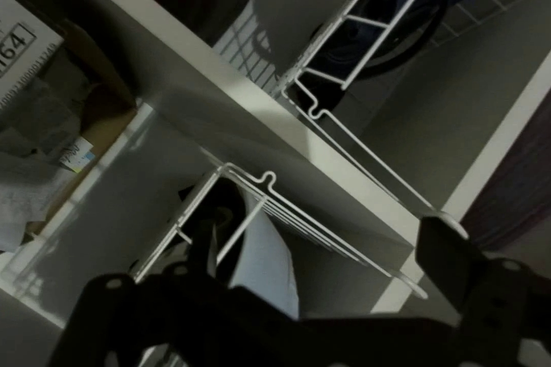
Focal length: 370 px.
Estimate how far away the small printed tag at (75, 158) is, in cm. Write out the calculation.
True size ~ 4.4 cm
Edge pixels: (68, 168), (90, 143)
Size in pixels = sqrt((90 - 68)**2 + (168 - 143)**2) = 33 px
Depth = focal length * true size / size in pixels = 370 * 4.4 / 33 = 49.3 cm
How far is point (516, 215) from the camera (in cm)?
28.7
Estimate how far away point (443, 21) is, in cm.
49.7
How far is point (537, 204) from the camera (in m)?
0.28
